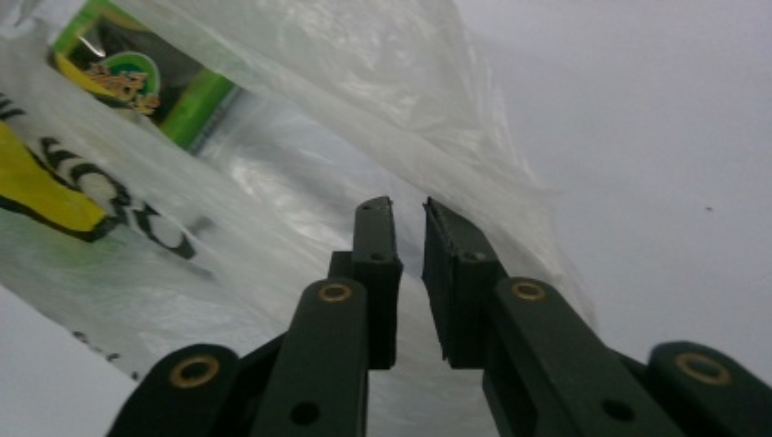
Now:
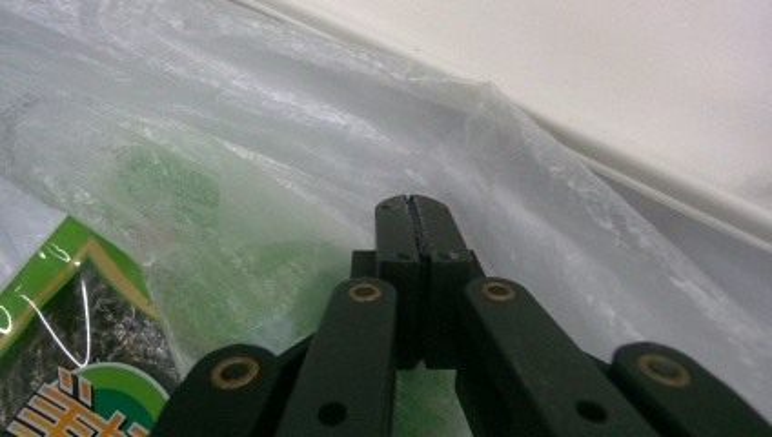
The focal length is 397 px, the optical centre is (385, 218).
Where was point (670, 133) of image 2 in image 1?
out of view
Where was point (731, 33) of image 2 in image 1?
out of view
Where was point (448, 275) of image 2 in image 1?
on the gripper
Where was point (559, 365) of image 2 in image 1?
on the gripper
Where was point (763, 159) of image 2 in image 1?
out of view
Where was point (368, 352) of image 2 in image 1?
on the gripper
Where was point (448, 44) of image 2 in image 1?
out of view
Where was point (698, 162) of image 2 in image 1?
out of view
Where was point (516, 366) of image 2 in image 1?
on the gripper
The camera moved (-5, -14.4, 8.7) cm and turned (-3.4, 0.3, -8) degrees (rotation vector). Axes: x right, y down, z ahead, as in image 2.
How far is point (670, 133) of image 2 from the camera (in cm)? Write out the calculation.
Same point in image 1: out of view, so can't triangulate
Depth ≈ 10.9 cm
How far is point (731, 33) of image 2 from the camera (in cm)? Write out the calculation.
Same point in image 1: out of view, so can't triangulate
Depth ≈ 11.5 cm
